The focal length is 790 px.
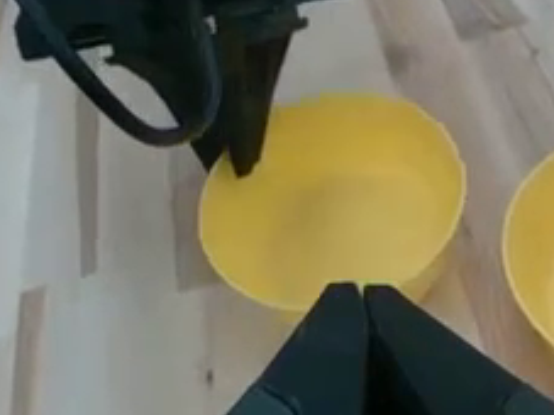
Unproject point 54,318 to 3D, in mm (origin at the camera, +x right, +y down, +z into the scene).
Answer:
(-114, 56, 409)

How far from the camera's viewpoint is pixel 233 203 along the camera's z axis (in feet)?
1.23

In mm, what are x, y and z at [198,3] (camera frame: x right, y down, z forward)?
(-32, -84, 323)

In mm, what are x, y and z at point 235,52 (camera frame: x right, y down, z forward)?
(-18, -67, 339)

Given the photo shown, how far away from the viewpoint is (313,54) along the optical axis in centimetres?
47.5

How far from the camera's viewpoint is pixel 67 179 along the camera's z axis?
0.47m

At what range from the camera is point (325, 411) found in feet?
0.23

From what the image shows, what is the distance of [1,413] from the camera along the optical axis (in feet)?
1.26

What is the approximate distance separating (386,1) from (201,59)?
19.8 centimetres

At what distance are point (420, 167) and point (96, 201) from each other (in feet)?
0.62

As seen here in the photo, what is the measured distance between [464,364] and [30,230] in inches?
15.87

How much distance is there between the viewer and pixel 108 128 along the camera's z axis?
48.5cm

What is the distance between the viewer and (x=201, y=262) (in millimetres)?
405

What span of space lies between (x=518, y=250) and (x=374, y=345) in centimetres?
24.8

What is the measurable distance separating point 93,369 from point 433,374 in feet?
1.08

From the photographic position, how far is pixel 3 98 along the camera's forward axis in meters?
0.53

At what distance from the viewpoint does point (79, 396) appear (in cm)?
37.8
